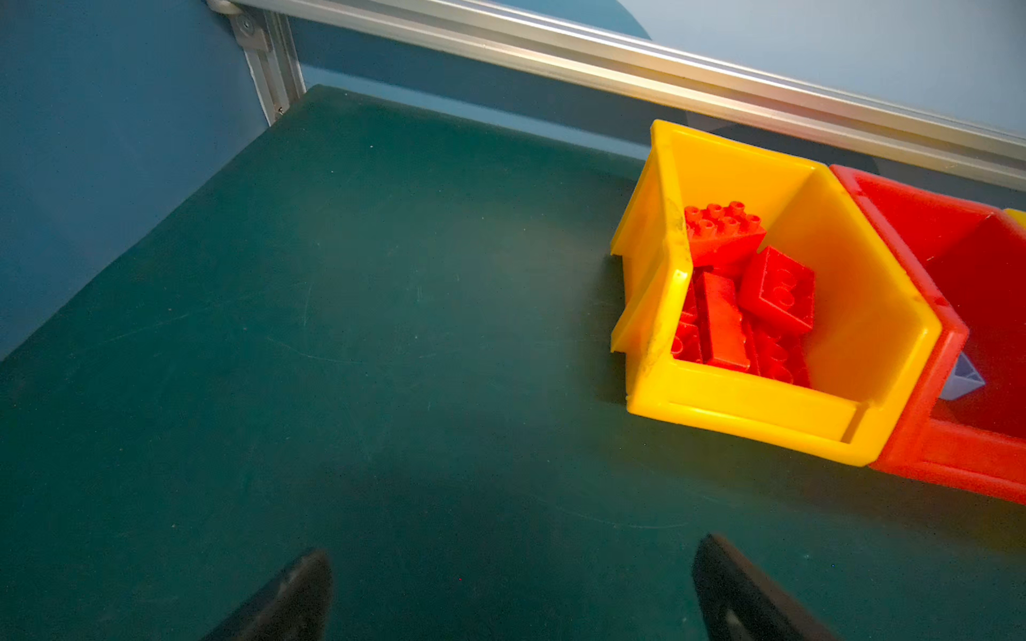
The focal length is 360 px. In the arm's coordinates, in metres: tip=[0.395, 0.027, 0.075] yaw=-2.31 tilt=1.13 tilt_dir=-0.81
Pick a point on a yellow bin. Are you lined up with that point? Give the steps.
Yellow bin: pixel (871, 339)
Going straight down, the gripper lands at: (480, 576)
Offset right in the picture ~ 0.182 m
Offset up in the picture ~ 0.088 m
Picture right, in the arm's axes = (cos(yaw), sin(yaw)) = (cos(-2.31), sin(-2.31)) = (-0.674, -0.739)
Picture up, in the arm's axes = (-sin(yaw), cos(yaw)) = (0.739, -0.674)
Move = offset right * picture right + offset up * picture up = 0.182 * (-0.674, -0.739) + 0.088 * (0.739, -0.674) = (-0.058, -0.194) m
New position = tip + move = (0.395, 0.027) + (-0.058, -0.194) = (0.337, -0.167) m
Distance to move = sqrt((-0.058)**2 + (-0.194)**2) = 0.202 m
Lined up (within 0.02 m)? 0.202 >= 0.02, so no
